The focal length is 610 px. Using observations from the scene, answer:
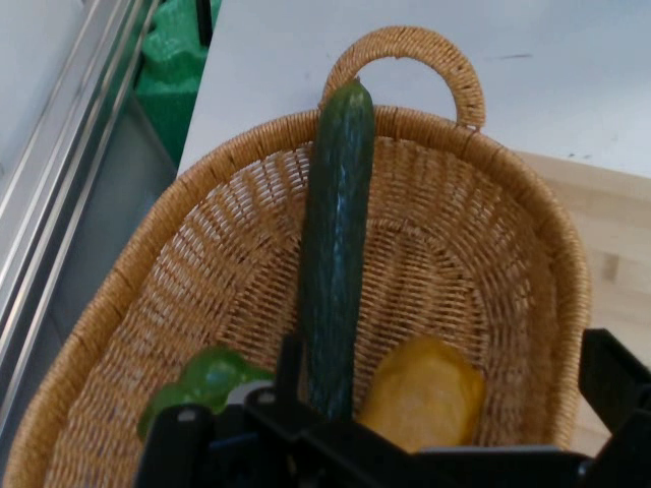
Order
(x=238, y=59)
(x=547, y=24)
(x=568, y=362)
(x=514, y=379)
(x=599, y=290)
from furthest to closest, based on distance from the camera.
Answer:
(x=238, y=59)
(x=547, y=24)
(x=599, y=290)
(x=514, y=379)
(x=568, y=362)

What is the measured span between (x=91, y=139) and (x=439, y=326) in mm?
427

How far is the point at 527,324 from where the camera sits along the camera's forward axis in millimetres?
367

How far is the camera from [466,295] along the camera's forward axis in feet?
1.307

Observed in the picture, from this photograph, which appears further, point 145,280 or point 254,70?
point 254,70

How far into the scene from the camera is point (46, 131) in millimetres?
619

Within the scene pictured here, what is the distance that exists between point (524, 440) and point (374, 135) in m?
0.212

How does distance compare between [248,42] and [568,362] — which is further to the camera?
[248,42]

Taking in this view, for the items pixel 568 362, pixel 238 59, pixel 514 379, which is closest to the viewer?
pixel 568 362

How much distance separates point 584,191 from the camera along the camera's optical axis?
43.8 cm

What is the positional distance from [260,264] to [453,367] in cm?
16.6

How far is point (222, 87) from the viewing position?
23.36 inches

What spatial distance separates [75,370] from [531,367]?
255mm

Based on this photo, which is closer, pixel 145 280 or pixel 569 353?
pixel 569 353

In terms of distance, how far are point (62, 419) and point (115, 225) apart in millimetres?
454

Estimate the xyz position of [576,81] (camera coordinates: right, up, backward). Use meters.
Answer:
(0.208, 0.135, -0.517)

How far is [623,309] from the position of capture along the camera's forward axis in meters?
0.388

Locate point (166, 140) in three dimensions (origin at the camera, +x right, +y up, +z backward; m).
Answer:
(-0.210, 0.136, -0.812)

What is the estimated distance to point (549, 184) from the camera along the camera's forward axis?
0.446 metres

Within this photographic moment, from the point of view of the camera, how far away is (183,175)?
398mm

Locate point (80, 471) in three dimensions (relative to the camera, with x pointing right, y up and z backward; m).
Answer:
(-0.137, -0.127, -0.347)

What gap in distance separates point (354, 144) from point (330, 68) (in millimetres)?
234

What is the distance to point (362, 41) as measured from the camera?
15.19 inches
